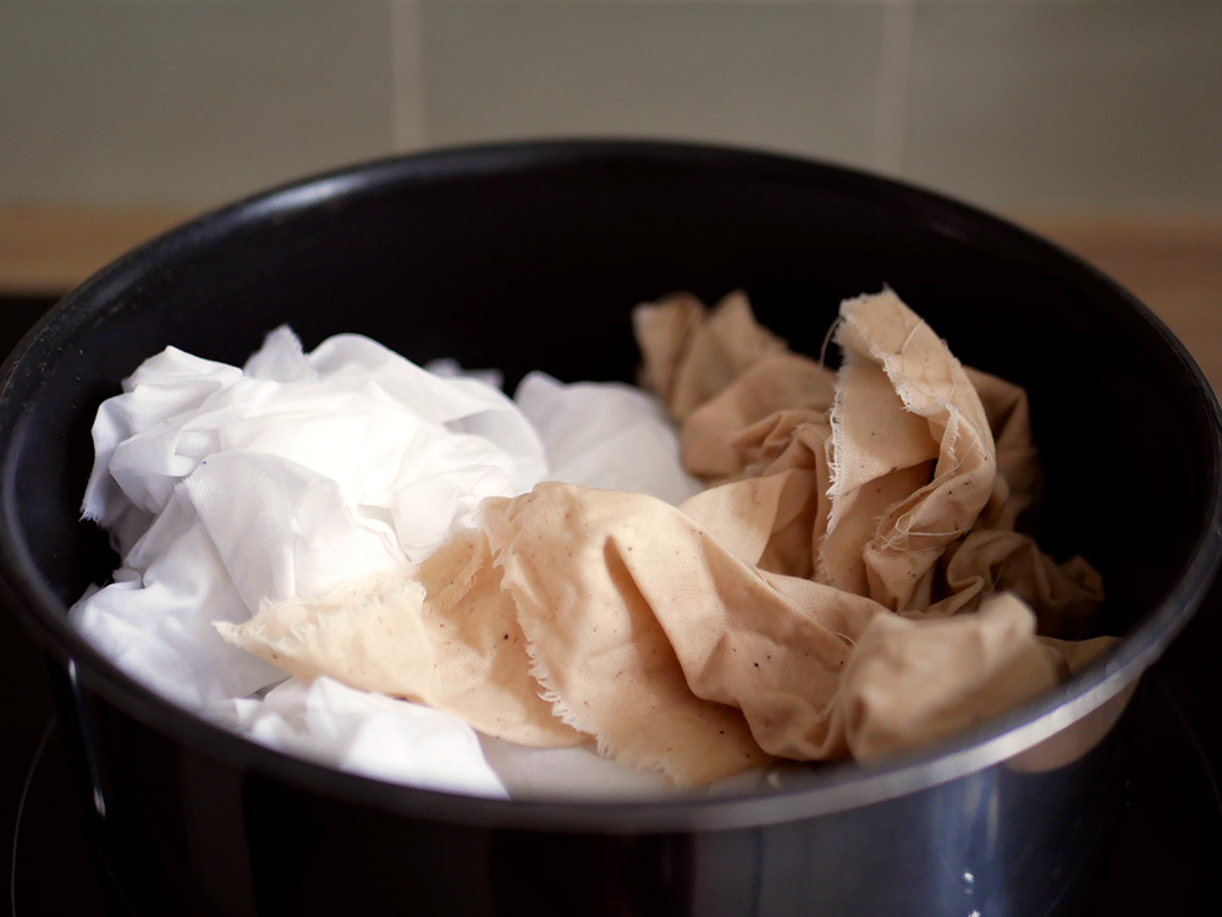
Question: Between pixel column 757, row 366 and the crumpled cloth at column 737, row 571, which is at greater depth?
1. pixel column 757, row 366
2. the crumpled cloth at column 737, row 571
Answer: 1

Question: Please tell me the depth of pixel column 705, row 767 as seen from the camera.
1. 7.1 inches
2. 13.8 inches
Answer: 2

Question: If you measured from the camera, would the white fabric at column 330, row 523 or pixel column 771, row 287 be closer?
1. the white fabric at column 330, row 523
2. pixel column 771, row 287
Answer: 1

